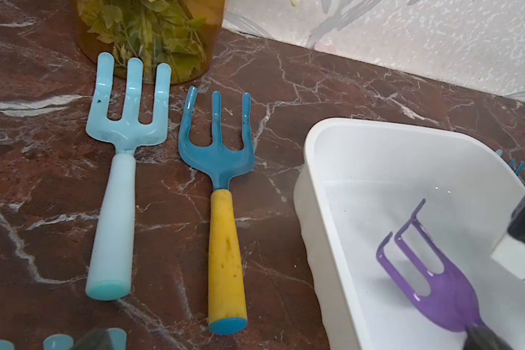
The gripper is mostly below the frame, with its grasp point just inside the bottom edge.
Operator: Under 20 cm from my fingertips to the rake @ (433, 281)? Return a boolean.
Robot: False
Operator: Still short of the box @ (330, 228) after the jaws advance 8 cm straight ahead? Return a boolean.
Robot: True
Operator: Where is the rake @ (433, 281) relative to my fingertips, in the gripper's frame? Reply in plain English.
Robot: It's 13.4 cm right, 15.9 cm down and 17.2 cm forward in the gripper's frame.
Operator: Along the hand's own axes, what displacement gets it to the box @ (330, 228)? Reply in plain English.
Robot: In the end effector's own frame, reaching the box @ (330, 228) takes a move of 2.9 cm right, 6.5 cm down and 12.7 cm forward.
